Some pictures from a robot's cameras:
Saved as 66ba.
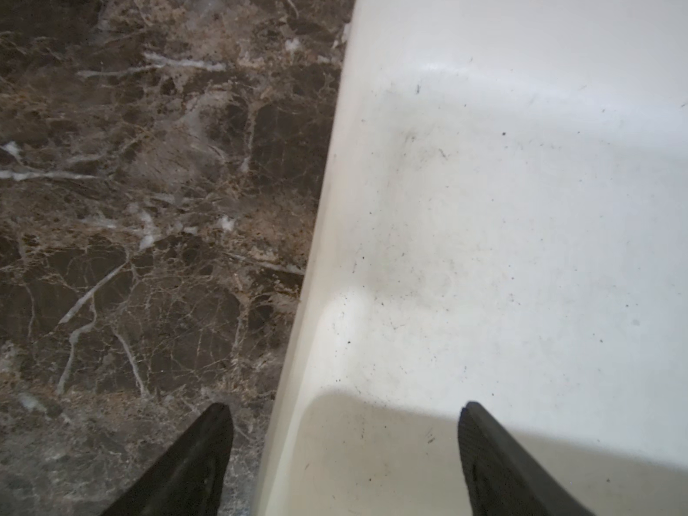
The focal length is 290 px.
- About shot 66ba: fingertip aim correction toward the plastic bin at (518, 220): Right by 10 cm and up by 3 cm.
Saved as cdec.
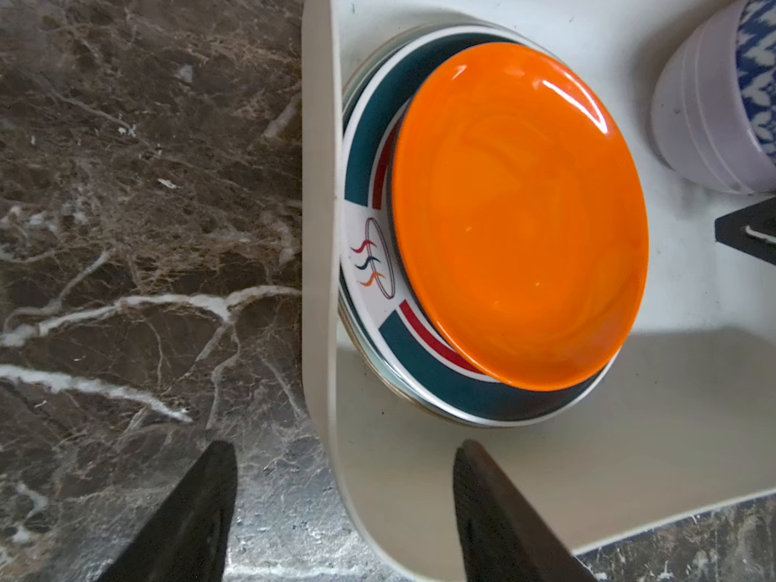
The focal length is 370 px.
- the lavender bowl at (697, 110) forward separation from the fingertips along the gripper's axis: 17 cm.
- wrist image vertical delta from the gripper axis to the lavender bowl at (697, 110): Up by 6 cm.
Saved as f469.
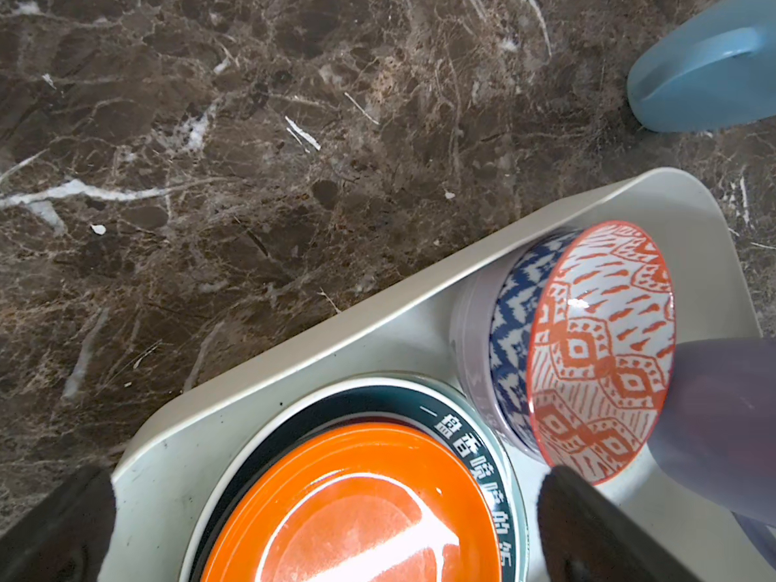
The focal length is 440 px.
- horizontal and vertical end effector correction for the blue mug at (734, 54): Right by 24 cm and up by 6 cm.
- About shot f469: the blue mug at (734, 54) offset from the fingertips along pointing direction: 21 cm.
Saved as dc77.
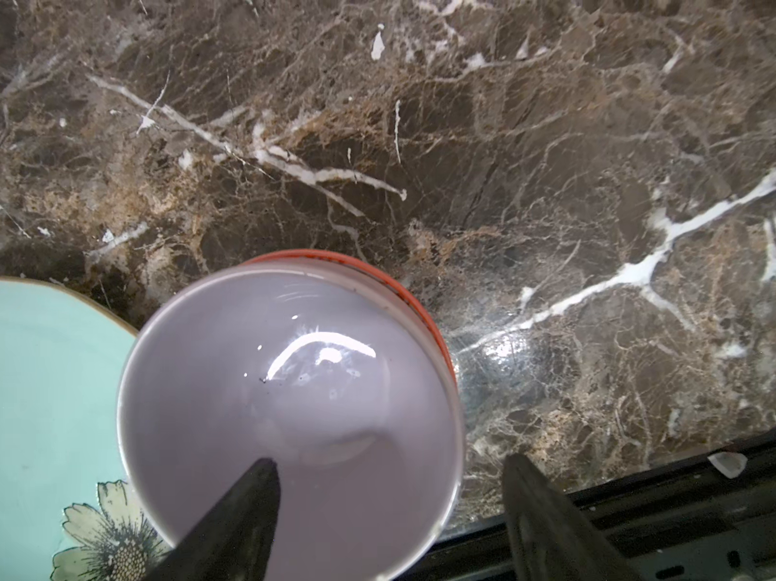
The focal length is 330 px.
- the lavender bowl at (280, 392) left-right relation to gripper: Left.
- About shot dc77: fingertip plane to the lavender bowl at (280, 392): 5 cm.
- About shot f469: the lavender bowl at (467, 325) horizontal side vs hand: Right.
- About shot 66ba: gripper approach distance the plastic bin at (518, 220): 10 cm.
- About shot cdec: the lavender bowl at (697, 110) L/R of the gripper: Right.
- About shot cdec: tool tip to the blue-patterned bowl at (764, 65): 28 cm.
